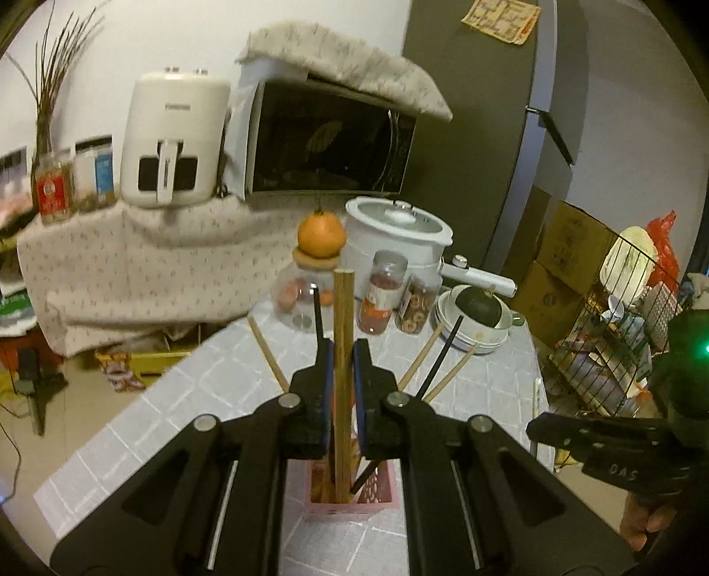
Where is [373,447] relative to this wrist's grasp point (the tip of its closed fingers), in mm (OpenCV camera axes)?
(9, 13, -64)

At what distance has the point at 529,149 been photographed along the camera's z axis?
0.56 meters

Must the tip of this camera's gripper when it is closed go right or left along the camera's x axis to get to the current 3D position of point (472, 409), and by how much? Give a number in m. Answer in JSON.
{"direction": "right", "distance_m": 0.210}

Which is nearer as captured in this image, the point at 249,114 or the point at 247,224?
the point at 249,114

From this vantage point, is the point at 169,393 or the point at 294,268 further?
the point at 294,268

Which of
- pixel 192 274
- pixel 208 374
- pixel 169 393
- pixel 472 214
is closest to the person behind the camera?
pixel 169 393

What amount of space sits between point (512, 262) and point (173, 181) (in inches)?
38.46

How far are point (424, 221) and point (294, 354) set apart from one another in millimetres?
388

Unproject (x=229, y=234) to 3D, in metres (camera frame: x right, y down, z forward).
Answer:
(-0.252, -0.101, 0.567)

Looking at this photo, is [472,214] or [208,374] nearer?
[208,374]

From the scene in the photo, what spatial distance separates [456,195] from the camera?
2.620ft

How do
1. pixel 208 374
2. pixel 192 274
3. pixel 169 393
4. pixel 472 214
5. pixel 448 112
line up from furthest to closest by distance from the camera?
pixel 472 214, pixel 448 112, pixel 192 274, pixel 208 374, pixel 169 393

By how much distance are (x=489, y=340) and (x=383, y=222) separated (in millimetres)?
308

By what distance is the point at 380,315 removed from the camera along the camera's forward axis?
1.542ft

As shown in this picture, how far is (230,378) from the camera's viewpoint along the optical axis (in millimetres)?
348

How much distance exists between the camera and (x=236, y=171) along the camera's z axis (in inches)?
21.51

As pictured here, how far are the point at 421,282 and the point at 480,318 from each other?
133mm

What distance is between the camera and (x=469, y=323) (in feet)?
1.51

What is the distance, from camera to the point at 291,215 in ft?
2.10

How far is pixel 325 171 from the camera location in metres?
0.59

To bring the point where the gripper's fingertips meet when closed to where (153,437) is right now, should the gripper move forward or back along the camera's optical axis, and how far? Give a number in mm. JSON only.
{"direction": "forward", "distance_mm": 101}

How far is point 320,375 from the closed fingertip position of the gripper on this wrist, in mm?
37

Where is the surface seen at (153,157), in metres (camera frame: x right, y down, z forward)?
(-0.367, -0.238, 0.396)

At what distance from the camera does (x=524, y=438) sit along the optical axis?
31.3 cm

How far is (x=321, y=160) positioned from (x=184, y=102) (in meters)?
0.33

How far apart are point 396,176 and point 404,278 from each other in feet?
1.21

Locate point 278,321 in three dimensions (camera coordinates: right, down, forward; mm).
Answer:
(-115, 75, 476)
